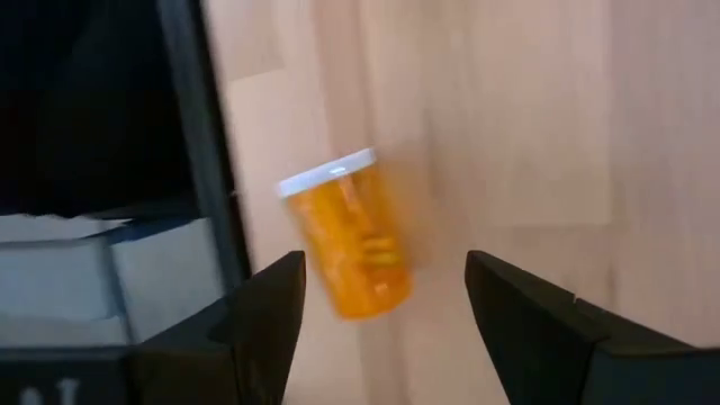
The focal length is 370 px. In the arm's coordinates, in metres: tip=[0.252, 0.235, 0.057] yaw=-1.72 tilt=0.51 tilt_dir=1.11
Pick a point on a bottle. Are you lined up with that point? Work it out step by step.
Bottle: pixel (351, 245)
Where the gripper would land: (451, 218)
Gap right in the picture ≈ -0.034 m
Gap up in the picture ≈ -0.009 m
Picture right, in the arm's axes = (cos(yaw), sin(yaw)) = (cos(-1.72), sin(-1.72)) = (-0.149, -0.989)
Picture up, in the arm's axes = (-sin(yaw), cos(yaw)) = (0.989, -0.149)
Move = gap right × picture right + gap up × picture up = -0.034 × (-0.149, -0.989) + (-0.009) × (0.989, -0.149) = (-0.004, 0.035) m
Target = tip + move = (0.252, 0.235) + (-0.004, 0.035) = (0.248, 0.270) m
Length of the move = √((-0.004)² + 0.035²) = 0.035 m
Lined up (within 0.02 m)? 0.035 ≥ 0.02, so no
